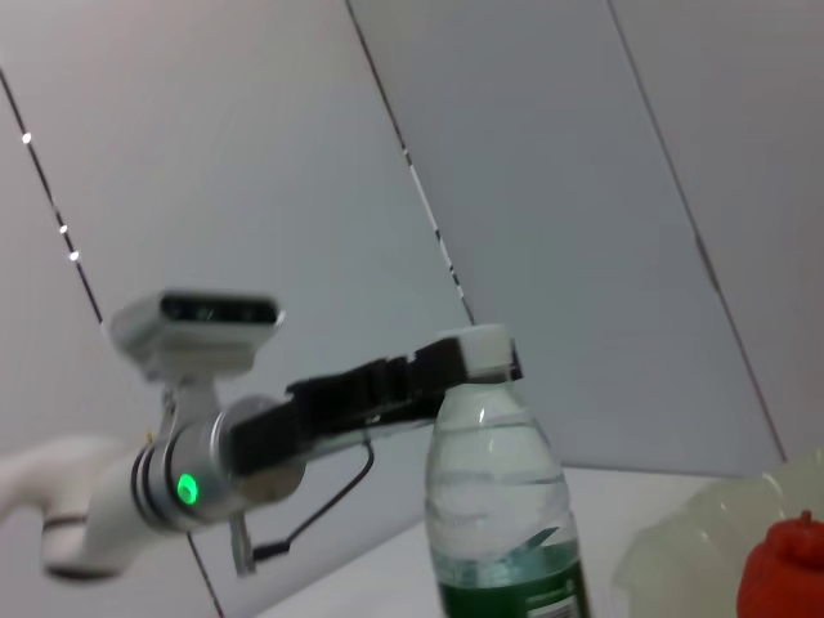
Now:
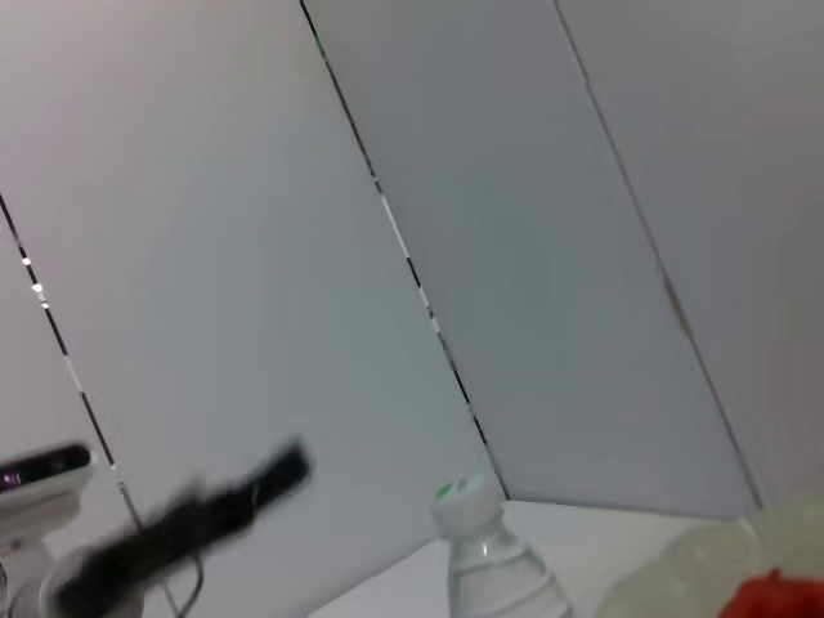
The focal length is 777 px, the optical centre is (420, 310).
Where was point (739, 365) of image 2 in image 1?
[769, 322]
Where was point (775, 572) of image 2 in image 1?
[807, 513]
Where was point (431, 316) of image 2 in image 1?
[457, 282]
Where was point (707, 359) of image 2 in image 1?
[736, 317]
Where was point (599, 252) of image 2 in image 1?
[628, 211]
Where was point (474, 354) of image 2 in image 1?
[497, 317]
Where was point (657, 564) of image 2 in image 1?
[683, 512]
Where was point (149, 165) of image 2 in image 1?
[178, 122]
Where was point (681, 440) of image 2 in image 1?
[706, 400]
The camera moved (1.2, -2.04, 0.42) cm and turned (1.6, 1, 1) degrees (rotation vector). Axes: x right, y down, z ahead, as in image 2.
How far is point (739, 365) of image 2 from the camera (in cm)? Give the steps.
Match in image 1: (769, 322)
Lens distortion: small
With the camera's turn undone = (769, 322) rotated by (-1.6, -1, -1) degrees = (753, 338)
Disparity in y = 338 − 365 = -27 px
Pixels from centre = 338 − 310 = 28 px
Depth = (focal length × move down − pixels from centre × move ahead) ÷ disparity = (777 × (-2.04) − 28 × 0.42) ÷ (-27) = (-1585.08 − 11.76) ÷ (-27) = -1596.84 ÷ (-27) = 59.1 cm
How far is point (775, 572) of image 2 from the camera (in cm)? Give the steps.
Match in image 1: (807, 513)
Lens distortion: small
With the camera's turn undone = (807, 513) rotated by (-1.6, -1, -1) degrees = (797, 528)
Disparity in y = 528 − 572 = -44 px
Pixels from centre = 528 − 310 = 218 px
Depth = (focal length × move down − pixels from centre × move ahead) ÷ disparity = (777 × (-2.04) − 218 × 0.42) ÷ (-44) = (-1585.08 − 91.56) ÷ (-44) = -1676.64 ÷ (-44) = 38.1 cm
